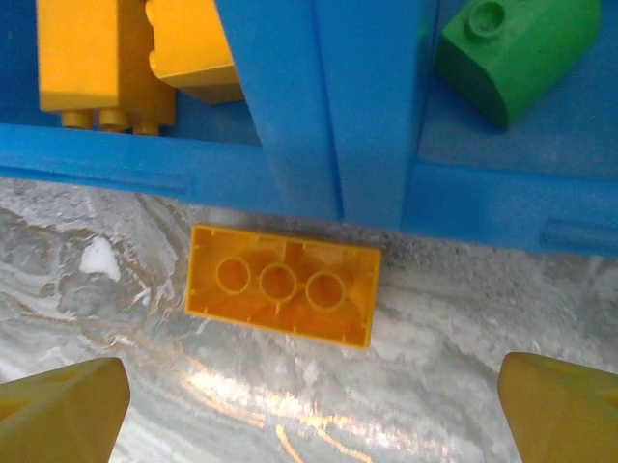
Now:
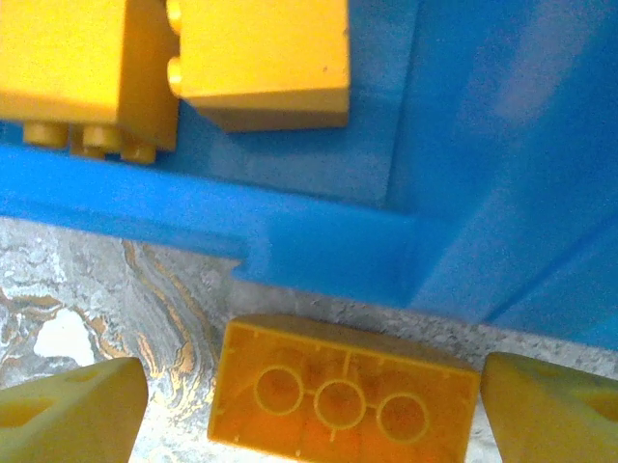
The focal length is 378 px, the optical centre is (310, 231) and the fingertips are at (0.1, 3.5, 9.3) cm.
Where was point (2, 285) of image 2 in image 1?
[55, 222]
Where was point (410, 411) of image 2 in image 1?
[332, 286]
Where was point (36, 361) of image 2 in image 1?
[82, 276]
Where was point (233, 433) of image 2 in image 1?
[203, 307]
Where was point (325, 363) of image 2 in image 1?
[266, 252]
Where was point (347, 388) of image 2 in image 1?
[282, 270]
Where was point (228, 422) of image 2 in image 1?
[199, 299]
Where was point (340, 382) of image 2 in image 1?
[276, 266]
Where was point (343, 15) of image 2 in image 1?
out of view
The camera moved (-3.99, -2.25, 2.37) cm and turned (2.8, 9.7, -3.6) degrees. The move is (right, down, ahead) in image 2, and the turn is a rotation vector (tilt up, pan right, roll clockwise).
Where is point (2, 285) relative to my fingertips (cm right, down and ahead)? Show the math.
Same point in image 1: (55, 222)
Lens distortion: small
With the camera's turn undone = (55, 222) rotated by (-2.8, -9.7, 3.6) degrees = (-50, 220)
Parallax in y = 220 - 285 = -65 px
Pixels from centre = 220 - 231 = -11 px
Depth = (focal length · move down - pixels from centre · move ahead) / parallax = (378 · (-2.25) - (-11) · 2.37) / (-65) = (-850.5 - (-26.07)) / (-65) = -824.43 / (-65) = 12.7 cm
Right of the camera ≈ -10.5 cm
Down from the camera ≈ 1.8 cm
From the fingertips = (right, down, depth) - fingertips = (-10.5, 1.8, 12.7) - (0.1, 3.5, 9.3) = (-10.6, -1.7, 3.4) cm
Between the fingers? no
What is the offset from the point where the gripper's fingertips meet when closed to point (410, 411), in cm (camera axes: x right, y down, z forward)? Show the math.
Same point in image 1: (332, 286)
Lens distortion: small
With the camera's turn undone = (332, 286) rotated by (-2.8, -9.7, 3.6) degrees = (264, 305)
Parallax in x = 264 - 410 = -146 px
Pixels from centre = 264 - 310 = -46 px
Depth = (focal length · move right - pixels from centre · move ahead) / parallax = (378 · (-3.99) - (-46) · 2.37) / (-146) = (-1508.22 - (-109.02)) / (-146) = -1399.2 / (-146) = 9.6 cm
Right of the camera = (x - centre x) · depth / focal length = (410 - 310) · 9.6 / 378 = 2.5 cm
Down from the camera = (y - centre y) · depth / focal length = (411 - 231) · 9.6 / 378 = 4.6 cm
From the fingertips = (right, down, depth) - fingertips = (2.5, 4.6, 9.6) - (0.1, 3.5, 9.3) = (2.4, 1.1, 0.3) cm
Between the fingers? maybe
